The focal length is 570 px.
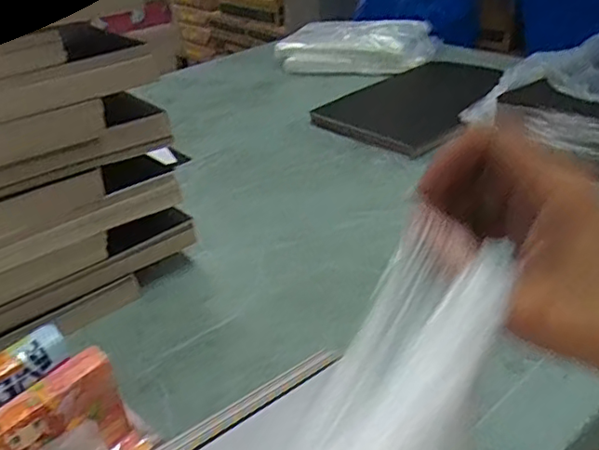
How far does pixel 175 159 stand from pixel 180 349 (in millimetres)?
494

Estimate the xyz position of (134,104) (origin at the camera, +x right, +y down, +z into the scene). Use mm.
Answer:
(-175, -127, 605)

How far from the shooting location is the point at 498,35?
1891mm

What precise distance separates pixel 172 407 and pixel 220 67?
1074 millimetres

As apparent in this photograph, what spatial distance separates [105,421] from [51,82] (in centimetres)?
32.0

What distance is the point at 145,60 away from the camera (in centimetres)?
57.4

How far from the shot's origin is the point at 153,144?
24.59 inches

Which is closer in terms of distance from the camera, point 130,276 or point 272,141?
point 130,276

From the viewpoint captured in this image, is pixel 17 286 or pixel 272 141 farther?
pixel 272 141

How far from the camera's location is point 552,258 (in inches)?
8.36

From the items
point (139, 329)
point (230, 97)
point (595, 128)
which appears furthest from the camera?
point (230, 97)

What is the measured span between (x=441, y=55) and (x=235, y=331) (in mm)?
989

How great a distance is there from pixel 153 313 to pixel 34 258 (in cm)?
13.9

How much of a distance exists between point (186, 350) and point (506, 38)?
5.451ft

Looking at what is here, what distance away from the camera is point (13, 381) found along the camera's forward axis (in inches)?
17.43

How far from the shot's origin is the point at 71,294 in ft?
2.091

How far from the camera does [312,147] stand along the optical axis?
1.056 m

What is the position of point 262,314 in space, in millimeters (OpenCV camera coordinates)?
(-41, 100, 635)

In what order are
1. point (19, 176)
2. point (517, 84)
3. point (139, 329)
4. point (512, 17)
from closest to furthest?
point (19, 176) → point (139, 329) → point (517, 84) → point (512, 17)

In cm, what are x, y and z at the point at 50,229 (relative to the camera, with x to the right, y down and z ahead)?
(-26.3, 0.4, 60.5)

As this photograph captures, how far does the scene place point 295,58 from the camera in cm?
134.9

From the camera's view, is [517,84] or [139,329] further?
[517,84]

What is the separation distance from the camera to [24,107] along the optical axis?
54.9 centimetres
